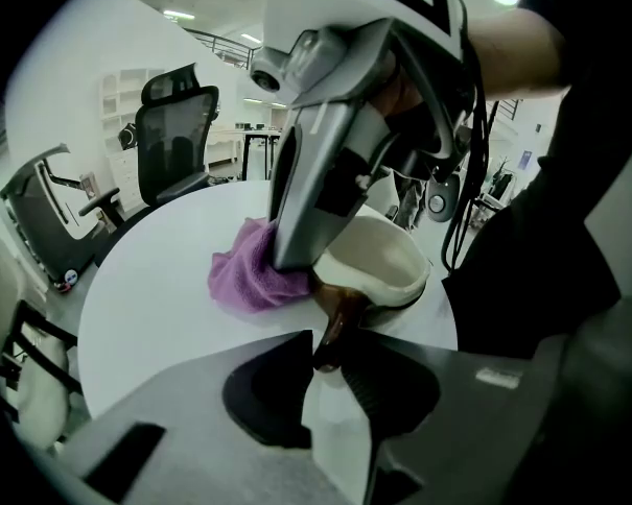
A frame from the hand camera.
(1) Is point (251, 339) or point (202, 273) the nearer one?
Solution: Point (251, 339)
(2) Give the depth of point (423, 152) relative to the camera. Answer in centimetres. Roughly is fine.
Solution: 8 cm
(3) Checking: how far is point (232, 178) from my camera right now? Answer in centimetres. Roughly is fine.
Solution: 216 cm
